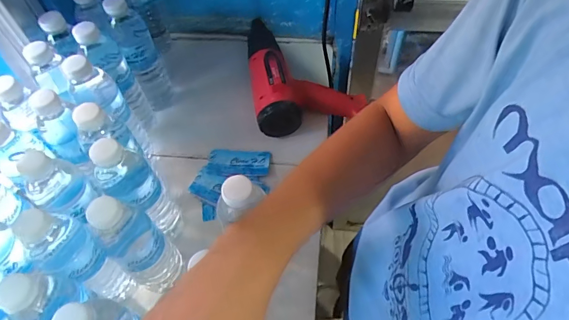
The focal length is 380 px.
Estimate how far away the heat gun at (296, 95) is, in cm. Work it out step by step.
Endpoints: (251, 22), (365, 106)
Real size ≈ 25.3 cm
Apparent size = √((365 - 251)² + (106 - 22)²) = 142 px
Depth = focal length · real size / apparent size = 380 · 25.3 / 142 = 67.7 cm
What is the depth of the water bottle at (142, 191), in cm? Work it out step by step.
Endpoints: (88, 152), (181, 214)
Real size ≈ 14.4 cm
Apparent size = √((181 - 88)² + (214 - 152)²) = 112 px
Depth = focal length · real size / apparent size = 380 · 14.4 / 112 = 48.9 cm
